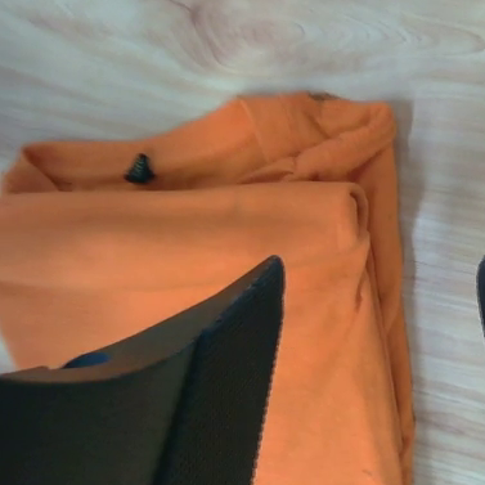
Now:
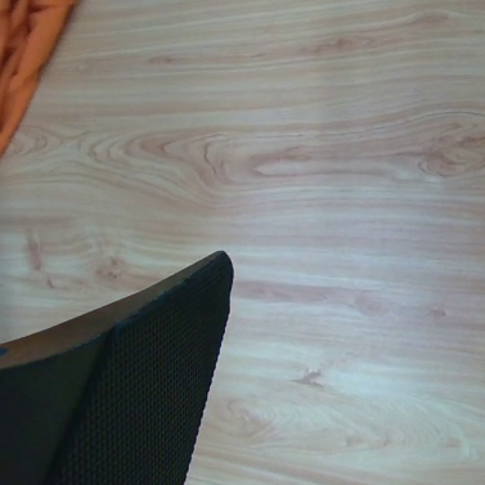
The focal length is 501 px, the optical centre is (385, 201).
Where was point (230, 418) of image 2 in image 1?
out of view
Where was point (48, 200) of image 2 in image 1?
hidden
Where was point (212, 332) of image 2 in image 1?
on the gripper
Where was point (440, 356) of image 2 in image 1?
out of view
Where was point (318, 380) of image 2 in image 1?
out of view
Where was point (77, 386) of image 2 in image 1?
on the gripper
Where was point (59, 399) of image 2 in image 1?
on the gripper
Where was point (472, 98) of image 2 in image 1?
out of view
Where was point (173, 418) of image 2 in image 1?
on the gripper
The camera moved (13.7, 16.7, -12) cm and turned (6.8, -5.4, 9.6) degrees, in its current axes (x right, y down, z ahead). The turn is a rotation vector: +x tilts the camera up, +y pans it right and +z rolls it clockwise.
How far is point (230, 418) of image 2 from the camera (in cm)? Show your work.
Match in image 1: out of view, so can't triangulate
Depth ≈ 38.8 cm
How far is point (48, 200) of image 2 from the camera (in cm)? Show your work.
Match in image 1: hidden, so can't triangulate
Depth ≈ 43.2 cm
